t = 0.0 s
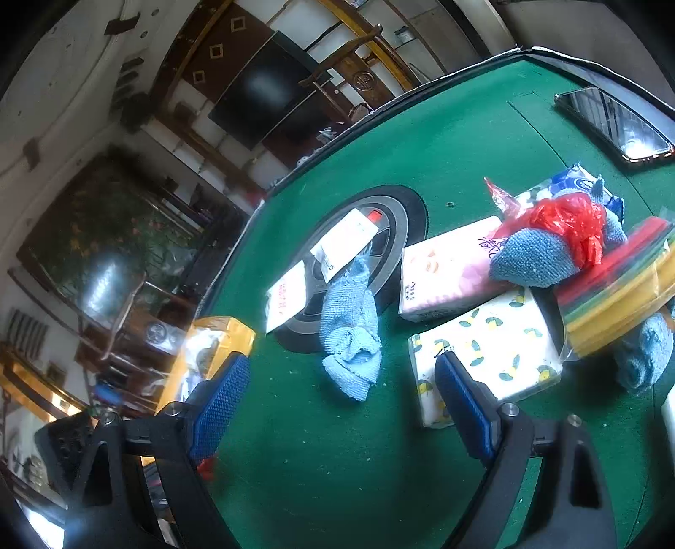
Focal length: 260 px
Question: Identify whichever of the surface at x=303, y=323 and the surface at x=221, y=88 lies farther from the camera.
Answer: The surface at x=221, y=88

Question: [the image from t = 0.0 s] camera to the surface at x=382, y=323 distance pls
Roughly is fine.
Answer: 193 millimetres

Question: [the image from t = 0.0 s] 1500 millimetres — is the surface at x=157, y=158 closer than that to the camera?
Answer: Nope

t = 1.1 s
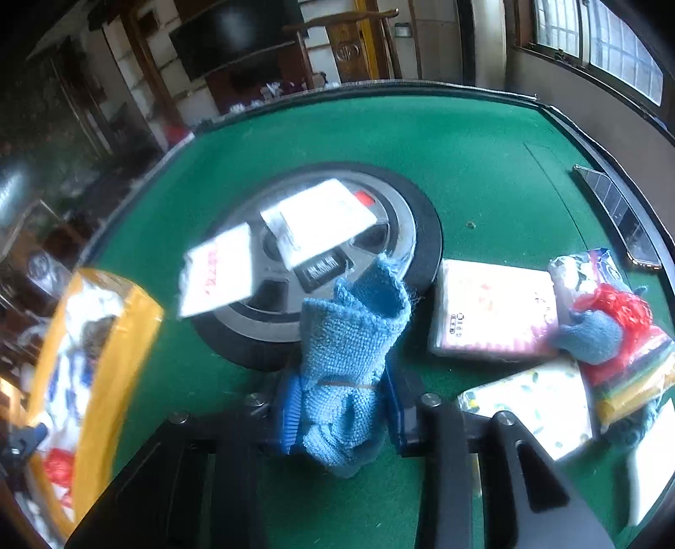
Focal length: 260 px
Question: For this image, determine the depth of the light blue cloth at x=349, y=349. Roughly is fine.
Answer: 90 millimetres

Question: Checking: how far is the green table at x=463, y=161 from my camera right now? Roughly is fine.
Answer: 244 millimetres

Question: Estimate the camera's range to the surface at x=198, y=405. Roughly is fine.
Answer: 149 millimetres

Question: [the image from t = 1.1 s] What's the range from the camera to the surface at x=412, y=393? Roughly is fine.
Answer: 81 millimetres

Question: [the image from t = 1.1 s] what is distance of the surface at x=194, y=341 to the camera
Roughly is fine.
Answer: 178 millimetres

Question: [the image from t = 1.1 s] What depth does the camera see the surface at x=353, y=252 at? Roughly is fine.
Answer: 194 millimetres

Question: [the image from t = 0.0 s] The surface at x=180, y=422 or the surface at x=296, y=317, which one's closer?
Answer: The surface at x=180, y=422

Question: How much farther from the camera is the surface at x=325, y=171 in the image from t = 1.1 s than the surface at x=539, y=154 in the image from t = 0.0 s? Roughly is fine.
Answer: 107 millimetres

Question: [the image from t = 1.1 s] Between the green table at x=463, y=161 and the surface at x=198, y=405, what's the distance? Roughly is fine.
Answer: 338 millimetres

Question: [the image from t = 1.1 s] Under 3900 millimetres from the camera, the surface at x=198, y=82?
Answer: Yep

